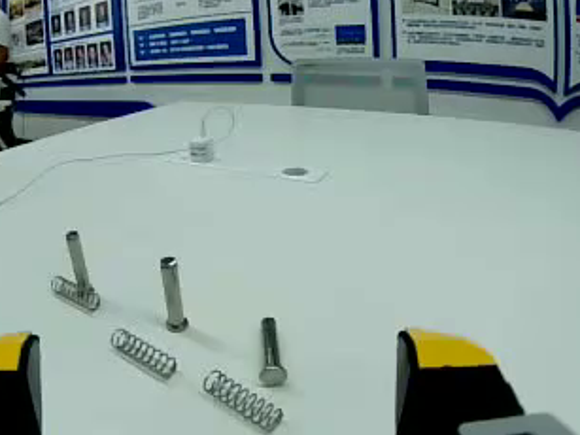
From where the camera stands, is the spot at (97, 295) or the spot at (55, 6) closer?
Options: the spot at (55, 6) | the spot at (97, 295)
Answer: the spot at (97, 295)
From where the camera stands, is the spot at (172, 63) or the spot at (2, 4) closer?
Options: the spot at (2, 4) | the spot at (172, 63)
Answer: the spot at (172, 63)
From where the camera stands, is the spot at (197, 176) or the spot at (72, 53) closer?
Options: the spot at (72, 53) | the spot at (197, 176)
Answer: the spot at (197, 176)
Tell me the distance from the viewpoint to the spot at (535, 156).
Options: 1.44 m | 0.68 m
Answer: 0.68 m
